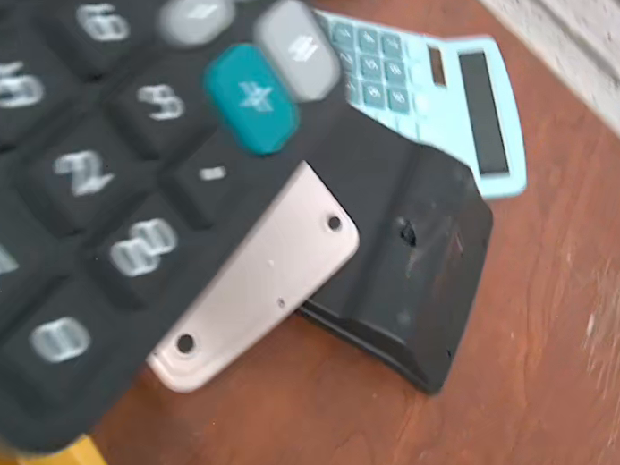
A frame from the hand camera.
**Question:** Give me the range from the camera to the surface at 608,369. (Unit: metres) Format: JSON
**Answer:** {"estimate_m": 0.416}

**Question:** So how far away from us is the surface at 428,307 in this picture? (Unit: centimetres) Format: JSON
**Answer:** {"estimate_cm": 32.0}

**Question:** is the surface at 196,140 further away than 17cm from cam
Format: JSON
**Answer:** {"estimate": false}

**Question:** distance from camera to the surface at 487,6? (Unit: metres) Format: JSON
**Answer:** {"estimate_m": 0.557}

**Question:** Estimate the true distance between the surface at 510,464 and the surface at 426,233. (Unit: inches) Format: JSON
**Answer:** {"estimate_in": 5.3}

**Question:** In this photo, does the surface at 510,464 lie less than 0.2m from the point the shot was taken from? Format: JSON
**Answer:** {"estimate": false}

